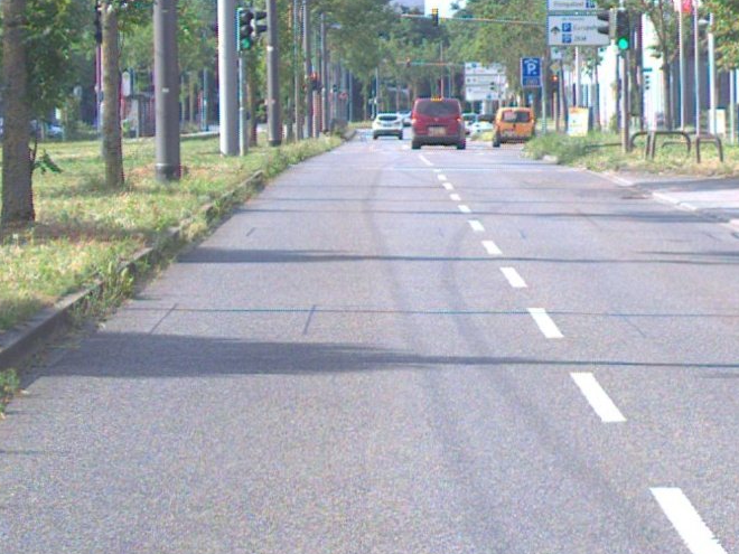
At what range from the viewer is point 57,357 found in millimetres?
20967

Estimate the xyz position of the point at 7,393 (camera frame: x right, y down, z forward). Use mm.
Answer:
(-1665, 532, 17695)

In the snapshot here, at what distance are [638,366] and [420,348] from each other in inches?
70.2

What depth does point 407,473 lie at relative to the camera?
595 inches

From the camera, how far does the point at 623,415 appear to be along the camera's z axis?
58.7ft

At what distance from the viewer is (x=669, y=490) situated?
14648 mm

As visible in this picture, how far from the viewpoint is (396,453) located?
15.9 m

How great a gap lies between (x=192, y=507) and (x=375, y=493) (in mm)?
910

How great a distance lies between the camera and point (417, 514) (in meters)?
13.7

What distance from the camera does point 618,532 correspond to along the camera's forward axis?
521 inches

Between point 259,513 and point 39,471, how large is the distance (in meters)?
1.65

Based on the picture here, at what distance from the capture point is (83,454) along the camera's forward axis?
15.7 meters

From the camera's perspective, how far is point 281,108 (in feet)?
253

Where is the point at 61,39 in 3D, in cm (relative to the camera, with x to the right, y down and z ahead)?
(-275, -210, 3413)

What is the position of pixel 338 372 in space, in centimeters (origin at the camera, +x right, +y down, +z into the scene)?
(-17, 51, 2056)

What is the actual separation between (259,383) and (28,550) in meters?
7.13

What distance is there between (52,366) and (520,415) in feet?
11.1
